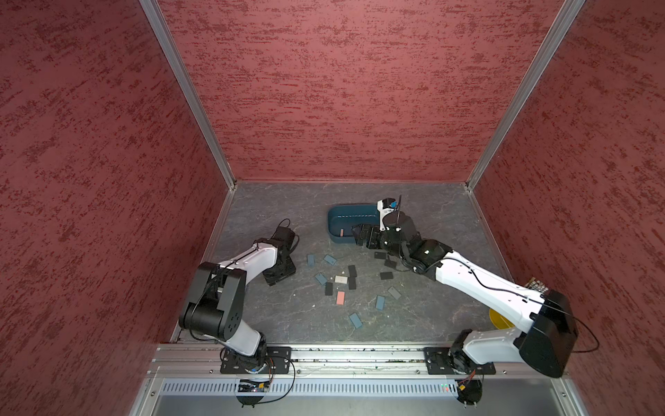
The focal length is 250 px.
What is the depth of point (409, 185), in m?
1.233
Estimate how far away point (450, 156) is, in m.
1.142
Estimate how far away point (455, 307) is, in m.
0.862
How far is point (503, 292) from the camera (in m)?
0.461
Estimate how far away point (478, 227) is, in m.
1.082
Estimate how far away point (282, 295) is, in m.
0.885
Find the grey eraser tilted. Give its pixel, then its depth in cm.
(391, 290), 89.1 cm
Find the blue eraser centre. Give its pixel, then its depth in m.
(321, 279), 0.917 m
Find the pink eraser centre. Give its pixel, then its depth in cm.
(340, 295), 88.1 cm
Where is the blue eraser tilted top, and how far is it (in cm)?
(329, 259), 96.9 cm
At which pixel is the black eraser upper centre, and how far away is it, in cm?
(352, 268), 94.8 cm
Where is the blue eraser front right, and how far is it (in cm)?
(380, 300), 86.6 cm
